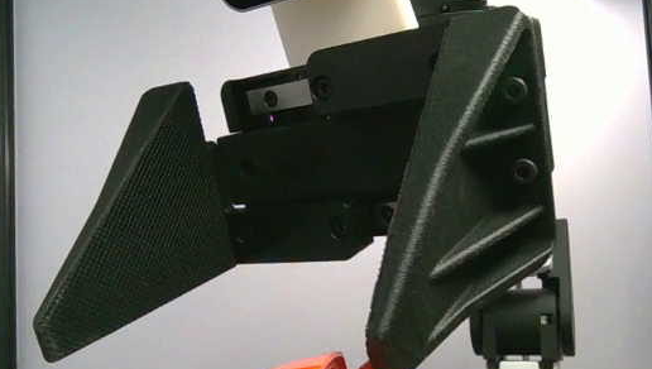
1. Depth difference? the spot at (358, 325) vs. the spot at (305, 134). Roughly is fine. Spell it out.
Sixty-two centimetres
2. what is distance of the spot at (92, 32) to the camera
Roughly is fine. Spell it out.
Ninety-seven centimetres
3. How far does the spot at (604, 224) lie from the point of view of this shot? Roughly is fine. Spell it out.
Seventy-three centimetres
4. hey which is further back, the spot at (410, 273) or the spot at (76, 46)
The spot at (76, 46)
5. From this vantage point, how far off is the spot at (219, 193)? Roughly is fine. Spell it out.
Twenty centimetres
